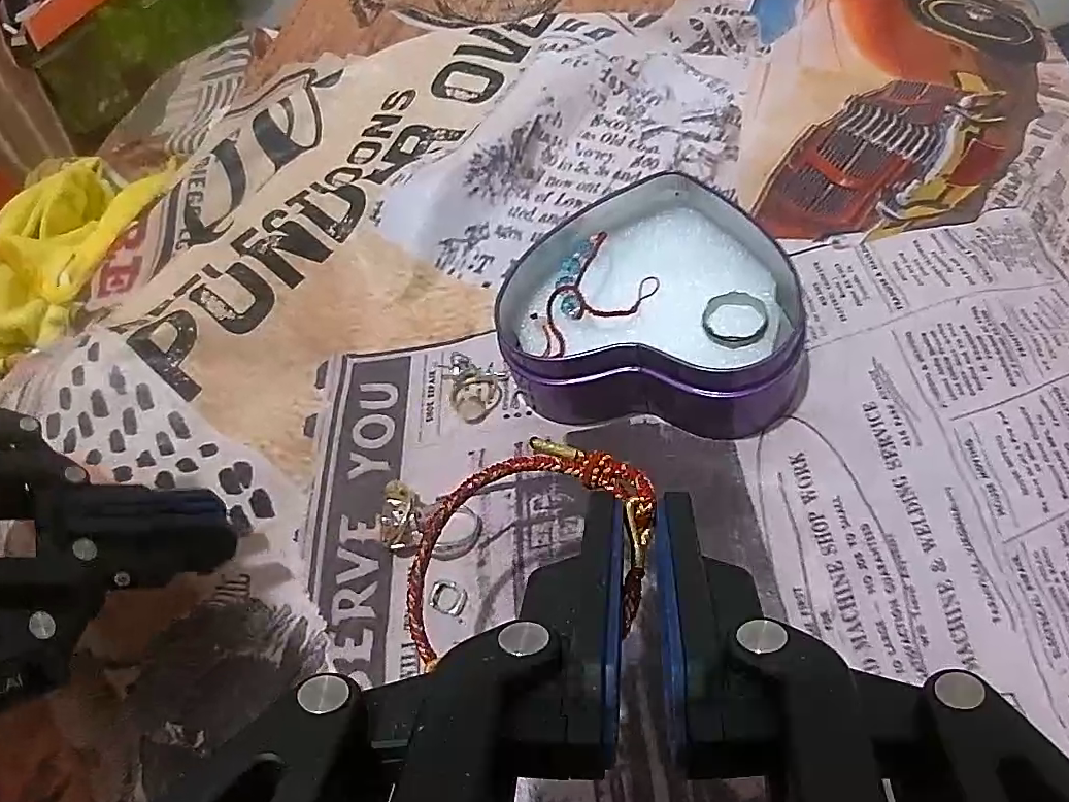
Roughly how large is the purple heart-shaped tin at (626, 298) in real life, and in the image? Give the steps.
Real size ≈ 10.2 cm
Endpoints: (501, 286), (805, 317)
Apparent size = √((805 − 501)² + (317 − 286)²) = 306 px
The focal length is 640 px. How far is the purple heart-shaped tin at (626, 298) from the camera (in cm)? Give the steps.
Depth = focal length × real size / apparent size = 640 × 10.2 / 306 = 21.3 cm
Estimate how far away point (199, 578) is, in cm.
15.3
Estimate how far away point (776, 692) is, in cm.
7.0
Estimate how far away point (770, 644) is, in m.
0.08
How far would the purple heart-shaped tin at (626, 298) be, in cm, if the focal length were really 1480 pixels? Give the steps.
Depth = focal length × real size / apparent size = 1480 × 10.2 / 306 = 49.3 cm
